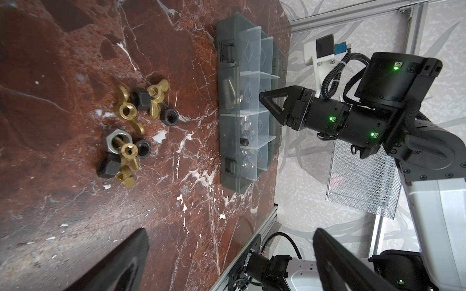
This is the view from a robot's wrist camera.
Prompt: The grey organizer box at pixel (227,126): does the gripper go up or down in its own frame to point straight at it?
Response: Go down.

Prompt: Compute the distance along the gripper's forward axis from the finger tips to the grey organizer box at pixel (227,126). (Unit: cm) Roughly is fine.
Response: Around 23cm forward.

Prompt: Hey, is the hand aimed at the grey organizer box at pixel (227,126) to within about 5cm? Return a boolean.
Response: True

